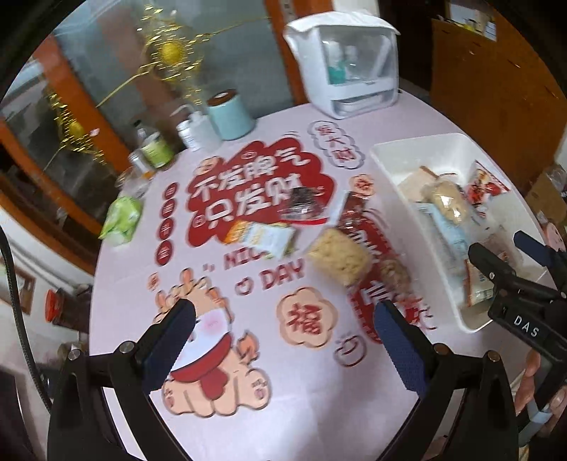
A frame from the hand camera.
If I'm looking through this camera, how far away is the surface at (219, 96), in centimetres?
49.8 cm.

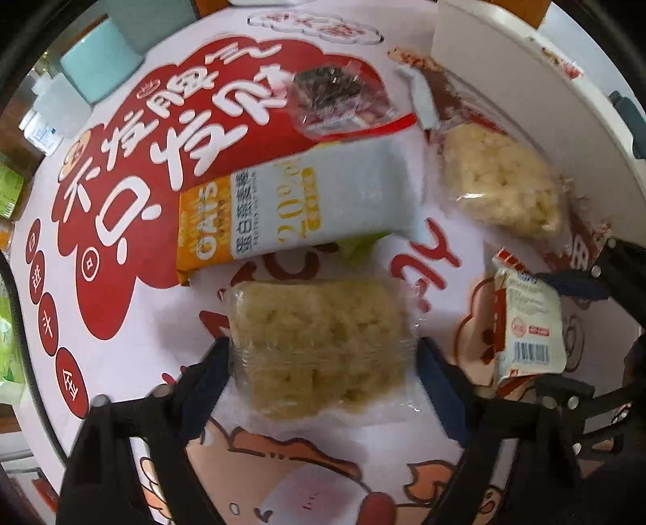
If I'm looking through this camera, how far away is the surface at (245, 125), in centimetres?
15.0 cm.

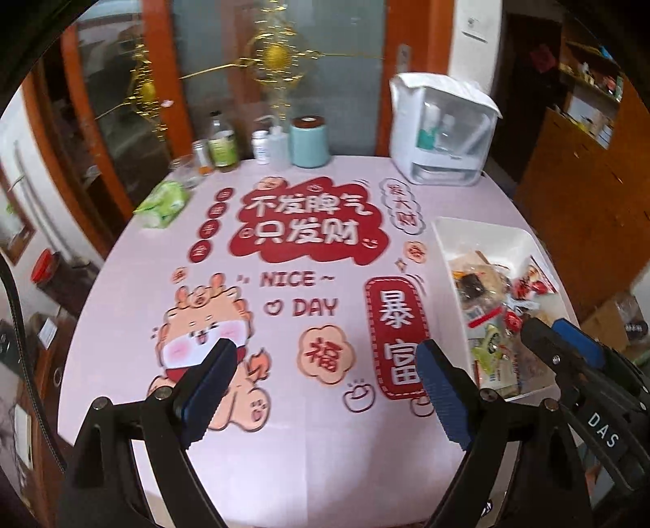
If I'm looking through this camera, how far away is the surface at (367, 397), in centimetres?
31.1 cm.

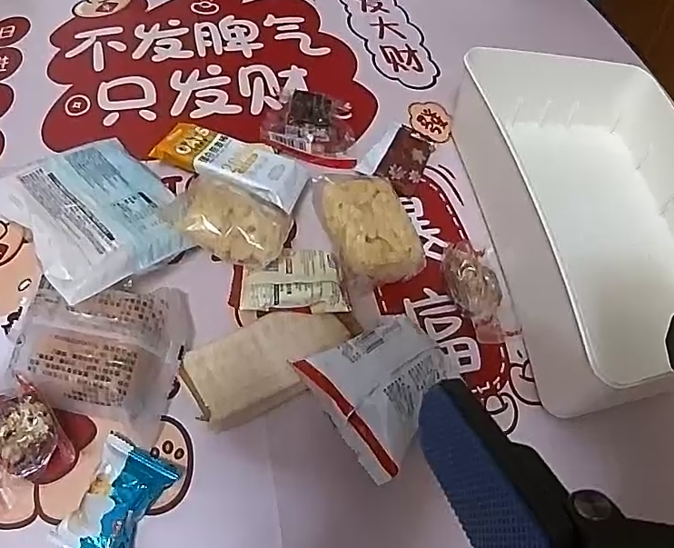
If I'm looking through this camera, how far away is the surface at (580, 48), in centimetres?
68.4 cm.

